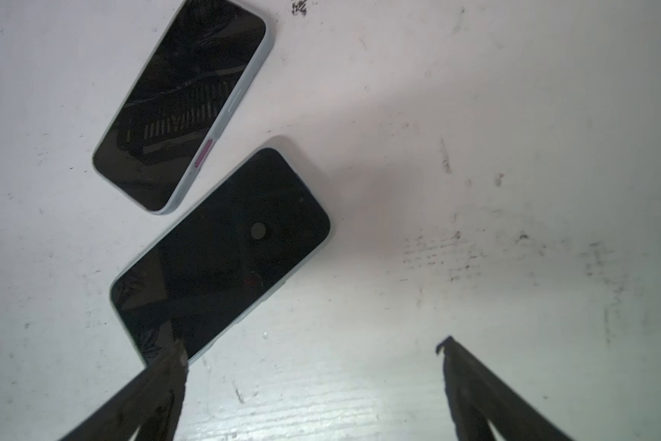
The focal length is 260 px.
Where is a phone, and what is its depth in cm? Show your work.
Pixel: (206, 60)
Edge pixels: (140, 73), (225, 124)
Apparent size = sqrt((225 - 140)^2 + (124 - 73)^2) = 99 px
Real size: about 7.6 cm
Depth = focal length * real size / apparent size = 260 * 7.6 / 99 = 20.0 cm
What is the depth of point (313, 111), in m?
0.178
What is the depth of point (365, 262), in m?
0.163
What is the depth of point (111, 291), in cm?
18.1
